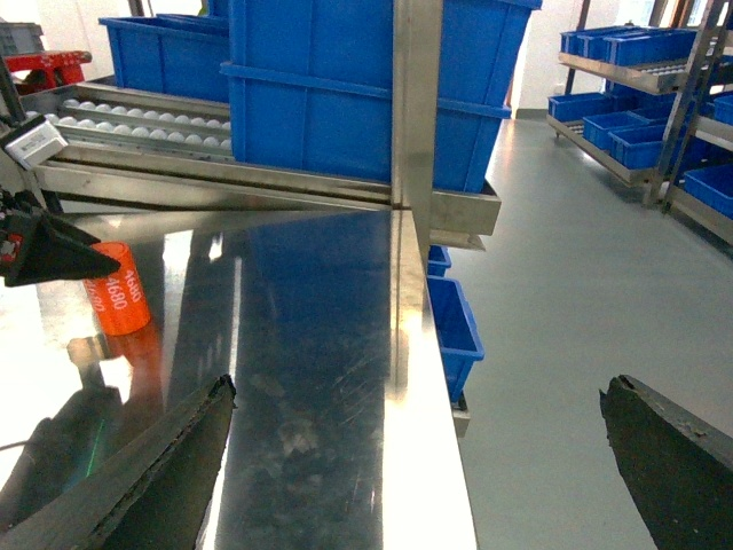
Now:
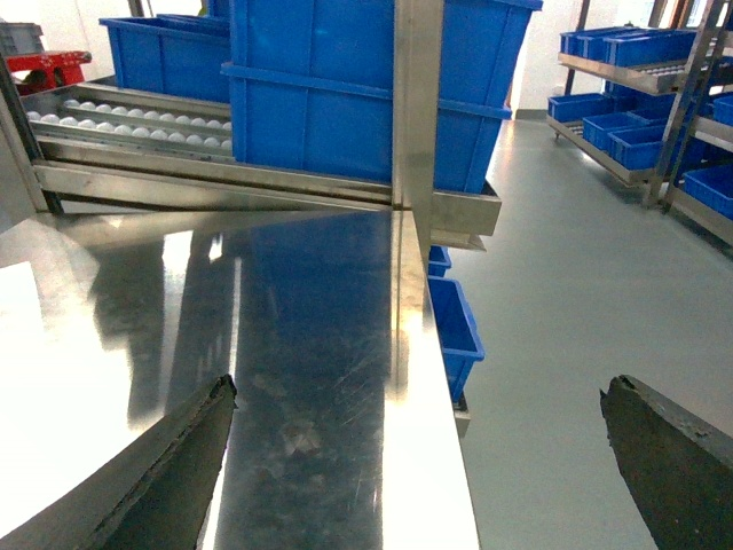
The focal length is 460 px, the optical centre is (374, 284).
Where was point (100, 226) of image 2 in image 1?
[99, 225]
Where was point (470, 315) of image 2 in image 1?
[469, 315]
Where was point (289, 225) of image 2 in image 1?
[288, 224]
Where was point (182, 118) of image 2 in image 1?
[182, 118]
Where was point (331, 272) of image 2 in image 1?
[330, 271]
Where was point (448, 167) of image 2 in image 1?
[447, 167]
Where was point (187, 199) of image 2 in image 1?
[186, 199]
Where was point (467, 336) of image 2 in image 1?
[467, 335]
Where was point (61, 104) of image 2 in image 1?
[60, 104]
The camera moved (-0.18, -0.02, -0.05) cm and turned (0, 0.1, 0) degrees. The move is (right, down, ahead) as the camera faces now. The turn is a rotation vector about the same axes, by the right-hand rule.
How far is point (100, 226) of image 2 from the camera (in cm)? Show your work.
Same point in image 1: (99, 225)
Lens distortion: small
Without the rotation = (99, 225) rotated by (0, -0.1, 0) degrees = (98, 225)
Shift in x = 98 - 100 = -2 px, too small to triangulate
Depth by eye ≈ 69.9 cm
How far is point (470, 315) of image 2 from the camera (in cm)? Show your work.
Same point in image 1: (469, 315)
Lens distortion: small
Without the rotation = (469, 315) rotated by (0, -0.1, 0) degrees = (468, 315)
Shift in x = 468 - 470 = -2 px, too small to triangulate
Depth by eye ≈ 122.5 cm
